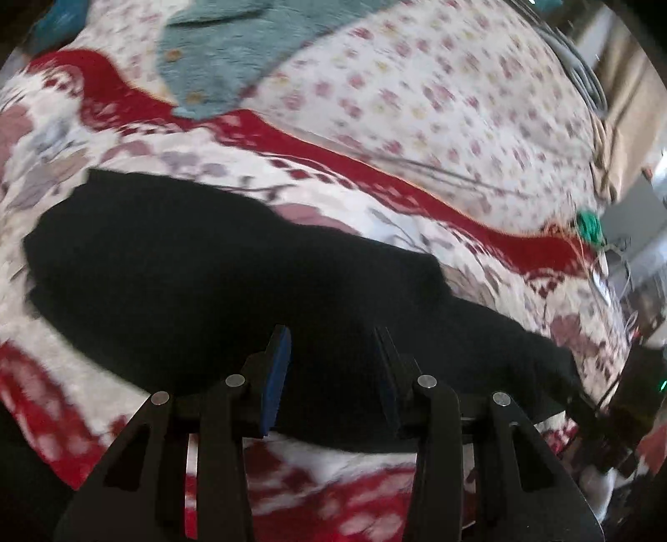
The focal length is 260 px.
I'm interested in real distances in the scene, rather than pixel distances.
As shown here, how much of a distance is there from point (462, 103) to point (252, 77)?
386 mm

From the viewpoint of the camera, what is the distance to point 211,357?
120 mm

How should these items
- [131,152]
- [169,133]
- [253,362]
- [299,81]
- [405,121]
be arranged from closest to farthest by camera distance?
[253,362] < [131,152] < [169,133] < [299,81] < [405,121]

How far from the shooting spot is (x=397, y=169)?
42.0 cm

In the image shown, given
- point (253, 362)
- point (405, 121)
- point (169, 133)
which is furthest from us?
point (405, 121)

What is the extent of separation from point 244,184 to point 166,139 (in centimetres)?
14.1

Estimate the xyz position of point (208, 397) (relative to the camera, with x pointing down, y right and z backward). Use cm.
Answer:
(3.9, -3.8, -6.7)

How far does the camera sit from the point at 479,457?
54 mm

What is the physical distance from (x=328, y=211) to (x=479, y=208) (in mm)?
383

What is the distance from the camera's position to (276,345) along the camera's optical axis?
3.87 inches

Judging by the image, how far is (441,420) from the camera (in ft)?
0.192

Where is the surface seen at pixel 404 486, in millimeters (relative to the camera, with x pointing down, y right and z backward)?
(155, 54, -132)

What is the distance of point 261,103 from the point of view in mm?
343

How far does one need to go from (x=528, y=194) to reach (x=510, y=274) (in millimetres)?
240

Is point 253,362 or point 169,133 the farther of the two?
point 169,133

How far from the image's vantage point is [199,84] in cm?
29.5

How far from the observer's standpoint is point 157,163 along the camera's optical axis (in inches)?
7.00

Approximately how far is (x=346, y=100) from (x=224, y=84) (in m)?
0.198

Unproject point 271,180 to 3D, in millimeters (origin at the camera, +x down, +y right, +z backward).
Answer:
(-96, -61, -251)

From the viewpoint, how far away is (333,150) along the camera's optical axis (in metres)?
0.395

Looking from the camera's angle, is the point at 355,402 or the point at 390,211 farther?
the point at 390,211

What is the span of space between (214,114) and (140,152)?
159mm
